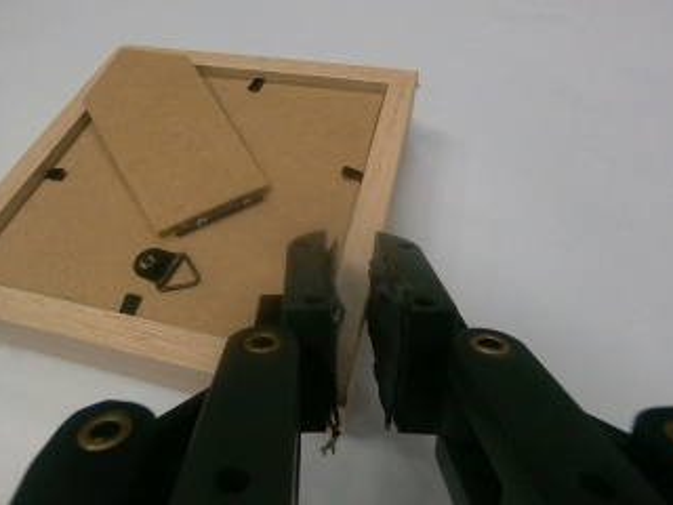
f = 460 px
(1) Give an estimate of the distance between the spot at pixel [621, 34] and the spot at pixel [173, 438]. Use cm.
Solution: 26.4 cm.
(2) Give an estimate of the distance between the spot at pixel [613, 234] and the spot at pixel [184, 148]. Use cm.
Solution: 14.3 cm.
(3) Give an estimate of the distance between the spot at pixel [184, 417] and the spot at pixel [127, 169]. Use cm.
Solution: 9.1 cm.
